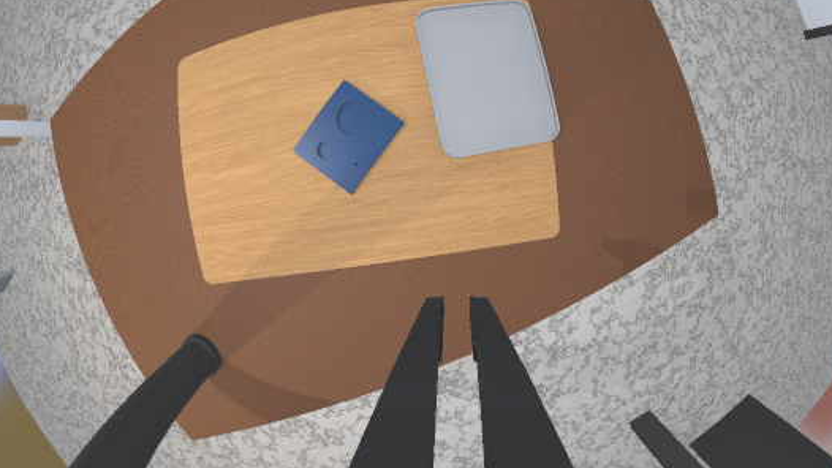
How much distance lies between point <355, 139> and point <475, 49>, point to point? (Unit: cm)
roughly 23 cm
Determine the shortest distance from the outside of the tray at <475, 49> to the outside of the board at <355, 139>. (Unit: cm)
roughly 5 cm
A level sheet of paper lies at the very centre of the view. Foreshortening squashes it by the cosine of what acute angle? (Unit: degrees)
roughly 11°
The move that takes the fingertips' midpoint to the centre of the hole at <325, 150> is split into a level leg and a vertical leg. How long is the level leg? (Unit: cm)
roughly 18 cm
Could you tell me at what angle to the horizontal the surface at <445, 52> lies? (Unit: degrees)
roughly 0°
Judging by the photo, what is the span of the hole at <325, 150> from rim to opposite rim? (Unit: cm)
roughly 3 cm
